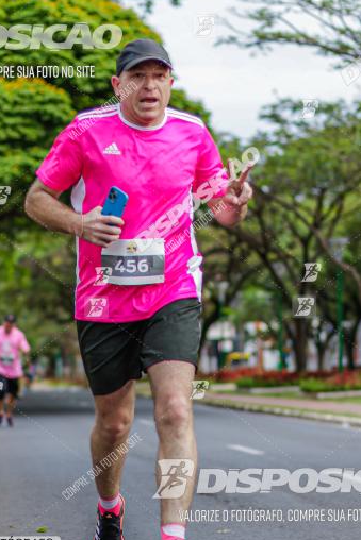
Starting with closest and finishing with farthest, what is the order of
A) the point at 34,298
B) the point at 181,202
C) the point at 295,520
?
the point at 181,202 → the point at 295,520 → the point at 34,298

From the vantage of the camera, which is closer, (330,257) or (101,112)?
(101,112)

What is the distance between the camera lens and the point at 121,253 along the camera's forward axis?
16.5 ft

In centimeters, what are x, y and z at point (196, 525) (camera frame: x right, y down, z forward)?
(9, 148, 735)

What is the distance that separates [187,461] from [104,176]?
3.85 ft

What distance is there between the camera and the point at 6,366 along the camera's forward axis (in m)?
19.1

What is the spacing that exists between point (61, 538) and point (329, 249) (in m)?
30.3

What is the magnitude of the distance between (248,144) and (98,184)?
30303mm

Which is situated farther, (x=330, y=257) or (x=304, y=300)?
(x=330, y=257)

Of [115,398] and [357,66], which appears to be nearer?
[115,398]

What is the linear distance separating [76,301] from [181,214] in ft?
1.84

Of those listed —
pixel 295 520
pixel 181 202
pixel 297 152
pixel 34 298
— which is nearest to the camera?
pixel 181 202

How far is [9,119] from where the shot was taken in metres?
23.6

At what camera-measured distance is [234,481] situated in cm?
1013

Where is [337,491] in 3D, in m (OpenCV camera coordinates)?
(1.12, 1.59, 9.13)

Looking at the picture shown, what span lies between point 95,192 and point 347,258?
36892 mm

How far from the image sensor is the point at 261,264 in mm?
46627

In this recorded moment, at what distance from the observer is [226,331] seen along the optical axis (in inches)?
2068

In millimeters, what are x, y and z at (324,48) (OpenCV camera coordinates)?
(2684, -4142, 24329)

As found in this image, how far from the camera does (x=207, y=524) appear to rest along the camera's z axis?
739 centimetres

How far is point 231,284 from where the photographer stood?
1980 inches

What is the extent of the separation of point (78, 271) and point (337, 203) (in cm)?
3392

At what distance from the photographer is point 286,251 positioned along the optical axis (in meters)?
43.0
